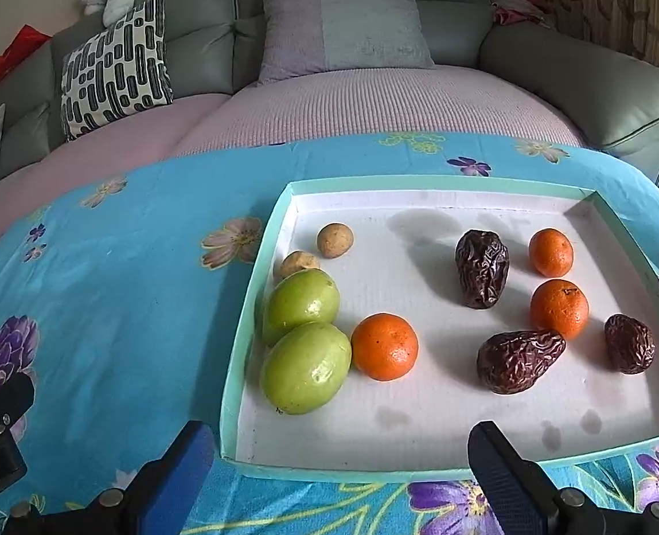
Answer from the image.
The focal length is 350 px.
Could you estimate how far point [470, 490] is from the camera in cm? 13.5
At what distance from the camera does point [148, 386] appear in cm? 19.8
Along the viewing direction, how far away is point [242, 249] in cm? 29.1
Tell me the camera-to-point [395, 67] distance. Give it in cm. 70.4
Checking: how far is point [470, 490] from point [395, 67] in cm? 80.8
